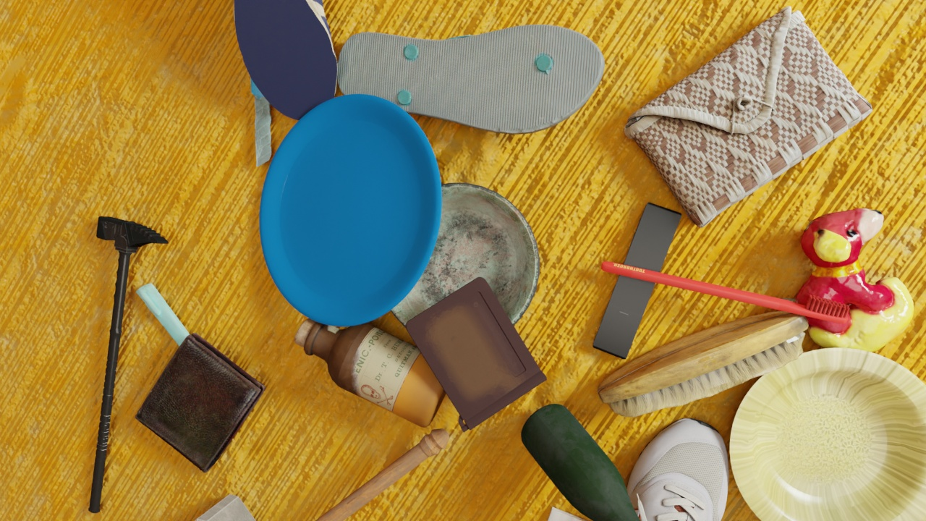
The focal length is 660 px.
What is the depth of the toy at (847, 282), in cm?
59.7
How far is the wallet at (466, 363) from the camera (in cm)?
61.3
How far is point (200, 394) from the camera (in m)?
0.683
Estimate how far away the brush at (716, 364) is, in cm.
61.2
